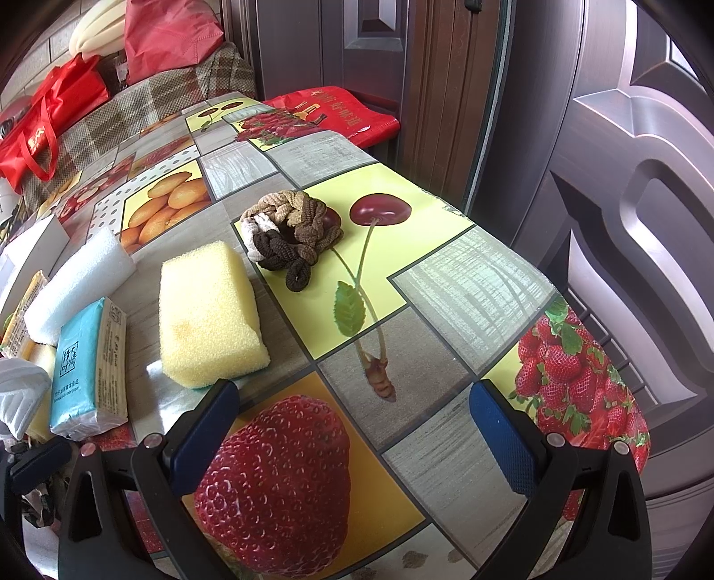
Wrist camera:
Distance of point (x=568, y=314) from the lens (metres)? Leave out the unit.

0.119

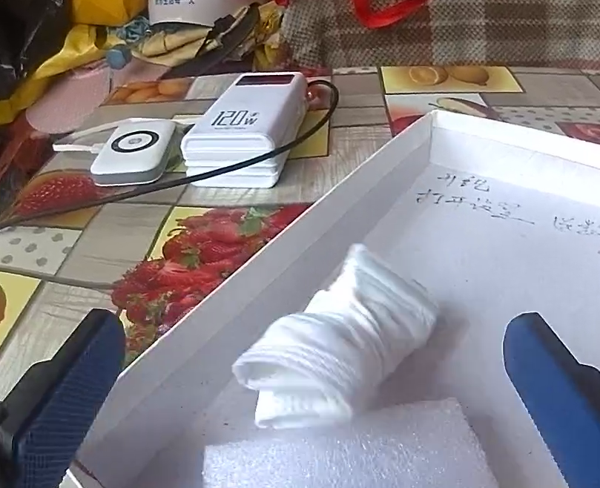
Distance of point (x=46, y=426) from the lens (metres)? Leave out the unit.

0.072

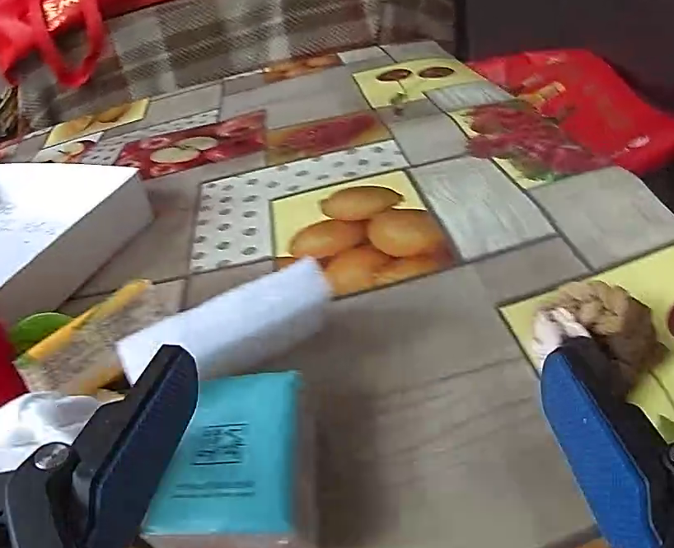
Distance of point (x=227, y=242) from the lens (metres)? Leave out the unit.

0.324

